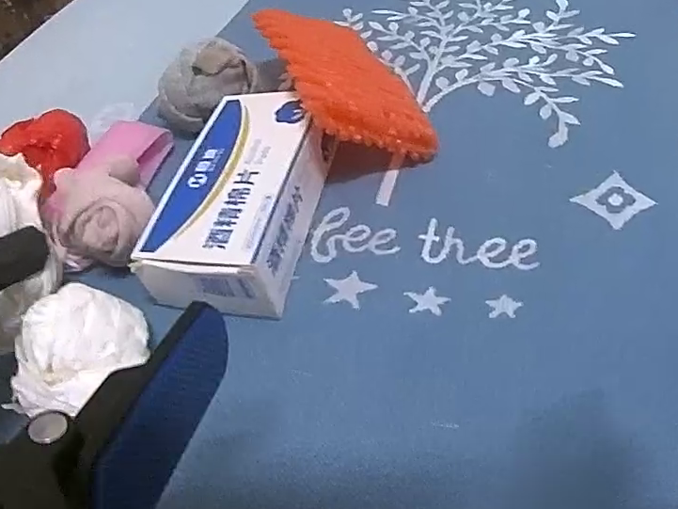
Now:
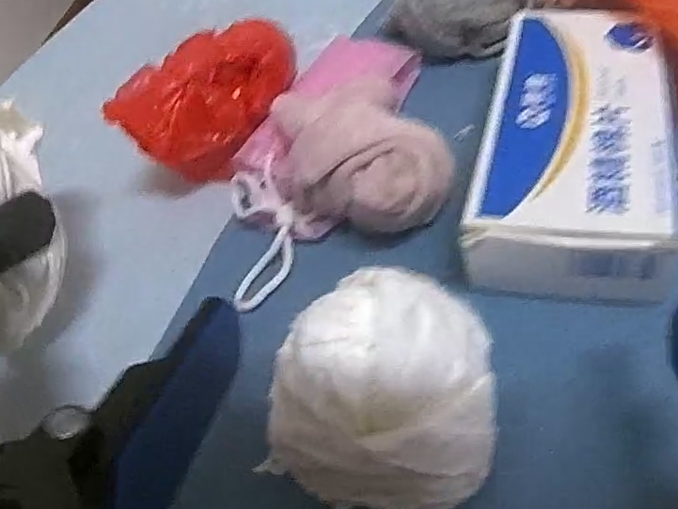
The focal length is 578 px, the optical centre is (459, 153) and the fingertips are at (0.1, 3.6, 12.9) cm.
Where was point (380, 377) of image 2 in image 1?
[55, 347]
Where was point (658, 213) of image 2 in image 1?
[246, 248]
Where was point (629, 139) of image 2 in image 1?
[251, 194]
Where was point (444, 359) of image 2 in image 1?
[100, 341]
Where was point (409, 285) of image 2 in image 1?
[84, 293]
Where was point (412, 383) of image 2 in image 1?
[75, 352]
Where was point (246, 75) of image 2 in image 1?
[45, 154]
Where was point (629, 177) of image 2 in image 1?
[238, 222]
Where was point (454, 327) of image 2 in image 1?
[114, 323]
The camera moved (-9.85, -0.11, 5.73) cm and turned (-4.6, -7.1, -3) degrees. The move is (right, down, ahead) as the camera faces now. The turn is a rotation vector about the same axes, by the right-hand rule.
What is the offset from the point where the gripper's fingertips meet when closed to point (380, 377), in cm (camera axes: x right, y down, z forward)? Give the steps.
Same point in image 1: (55, 347)
Lens distortion: too large to triangulate
Depth ≈ 10.8 cm
Right of the camera ≈ -1.6 cm
Down from the camera ≈ 4.5 cm
From the fingertips = (right, down, depth) - fingertips = (-1.6, 4.5, 10.8) - (0.1, 3.6, 12.9) = (-1.7, 0.9, -2.1) cm
Would closing now pinch that exact spot? yes
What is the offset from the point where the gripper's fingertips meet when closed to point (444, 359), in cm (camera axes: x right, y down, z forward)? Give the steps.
Same point in image 1: (100, 341)
Lens distortion: too large to triangulate
Depth ≈ 11.7 cm
Right of the camera ≈ -0.3 cm
Down from the camera ≈ 4.4 cm
From the fingertips = (right, down, depth) - fingertips = (-0.3, 4.4, 11.7) - (0.1, 3.6, 12.9) = (-0.4, 0.8, -1.2) cm
Would closing now pinch that exact spot? yes
